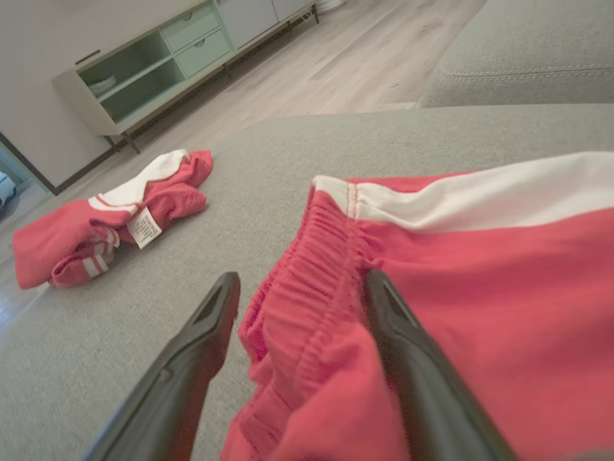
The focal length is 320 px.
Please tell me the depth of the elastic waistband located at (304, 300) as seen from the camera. 3.5 in.
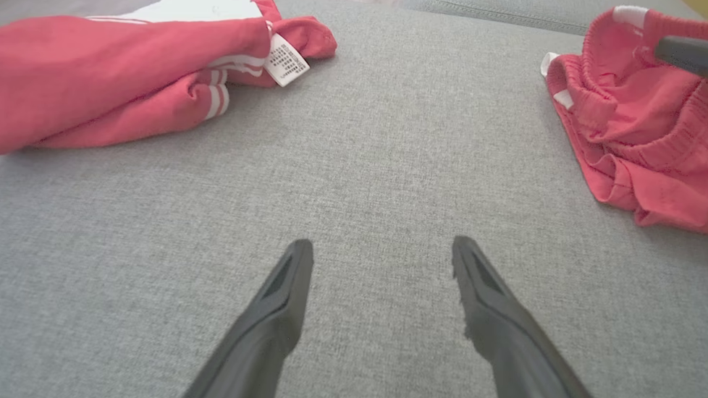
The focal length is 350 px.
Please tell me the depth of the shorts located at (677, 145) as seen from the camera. 6.4 in.
